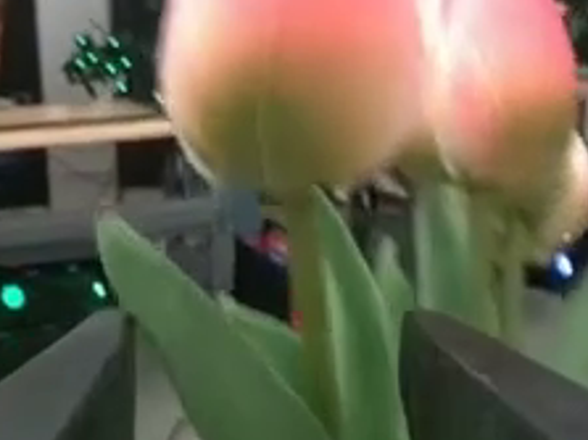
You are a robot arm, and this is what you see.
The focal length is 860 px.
[INFO] greater camera distance (the spot at pixel (54, 367), the spot at pixel (388, 422)): the spot at pixel (388, 422)
[INFO] greater camera distance (the spot at pixel (512, 98), the spot at pixel (243, 288)): the spot at pixel (243, 288)
[INFO] greater camera distance (the spot at pixel (125, 75), the spot at pixel (518, 67)): the spot at pixel (125, 75)
[INFO] the spot at pixel (59, 270) depth: 258 centimetres
[INFO] estimated 3D distance, the spot at pixel (54, 367) to the spot at pixel (243, 288): 298 centimetres
